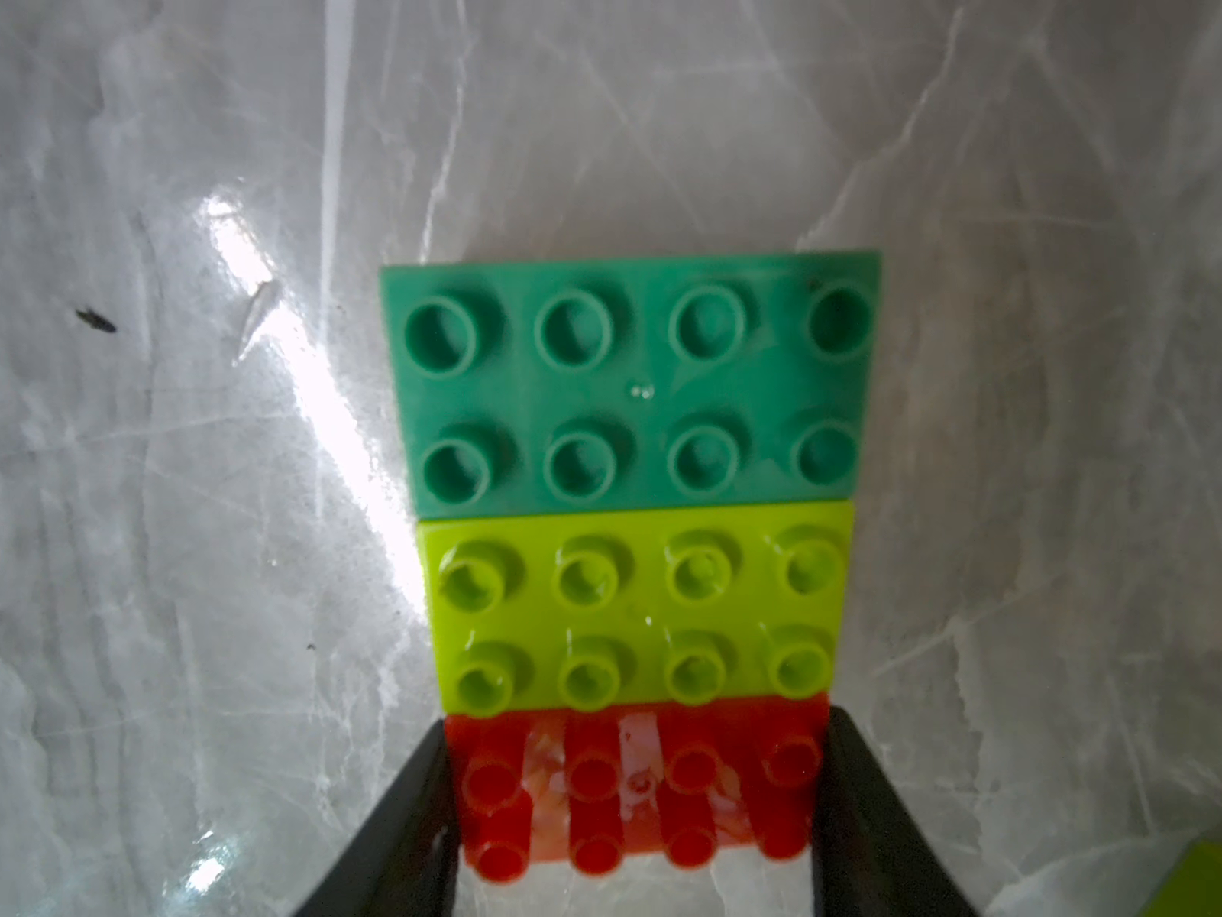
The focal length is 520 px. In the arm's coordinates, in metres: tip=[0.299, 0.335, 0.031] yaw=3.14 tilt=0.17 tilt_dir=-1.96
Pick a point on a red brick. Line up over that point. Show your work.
Red brick: at (635, 785)
Spot straight below the gripper: (602, 750)
Offset right in the image ~ 0.005 m
Offset up in the image ~ 0.006 m (as if seen from straight overhead; perspective puts the point's pixel below the landing spot)
Image right, in the arm's axes = (cos(yaw), sin(yaw)) = (cos(3.14), sin(3.14)) = (-1.000, 0.002)
Image up, in the arm's axes = (-sin(yaw), cos(yaw)) = (-0.002, -1.000)
Move = offset right * image right + offset up * image up = 0.005 * (-1.000, 0.002) + 0.006 * (-0.002, -1.000) = (-0.005, -0.006) m
New position = tip + move = (0.299, 0.335) + (-0.005, -0.006) = (0.294, 0.329) m
Distance to move = sqrt((-0.005)**2 + (-0.006)**2) = 0.008 m
Already lined up (within 0.02 m)? 0.008 < 0.02, so yes
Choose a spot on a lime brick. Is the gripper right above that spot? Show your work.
Lime brick: at (635, 608)
Spot straight below the gripper: (602, 750)
Offset right in the image ~ 0.004 m
Offset up in the image ~ 0.036 m
Image right, in the arm's axes = (cos(yaw), sin(yaw)) = (cos(3.14), sin(3.14)) = (-1.000, 0.002)
Image up, in the arm's axes = (-sin(yaw), cos(yaw)) = (-0.002, -1.000)
Move = offset right * image right + offset up * image up = 0.004 * (-1.000, 0.002) + 0.036 * (-0.002, -1.000) = (-0.004, -0.036) m
New position = tip + move = (0.299, 0.335) + (-0.004, -0.036) = (0.295, 0.299) m
Distance to move = sqrt((-0.004)**2 + (-0.036)**2) = 0.036 m
Lined up (within 0.02 m)? 0.036 >= 0.02, so no
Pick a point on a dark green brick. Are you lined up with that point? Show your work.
Dark green brick: at (630, 382)
Spot straight below the gripper: (602, 750)
Offset right in the image ~ 0.003 m
Offset up in the image ~ 0.066 m
Image right, in the arm's axes = (cos(yaw), sin(yaw)) = (cos(3.14), sin(3.14)) = (-1.000, 0.002)
Image up, in the arm's axes = (-sin(yaw), cos(yaw)) = (-0.002, -1.000)
Move = offset right * image right + offset up * image up = 0.003 * (-1.000, 0.002) + 0.066 * (-0.002, -1.000) = (-0.003, -0.066) m
New position = tip + move = (0.299, 0.335) + (-0.003, -0.066) = (0.296, 0.269) m
Distance to move = sqrt((-0.003)**2 + (-0.066)**2) = 0.066 m
Lined up (within 0.02 m)? 0.066 >= 0.02, so no
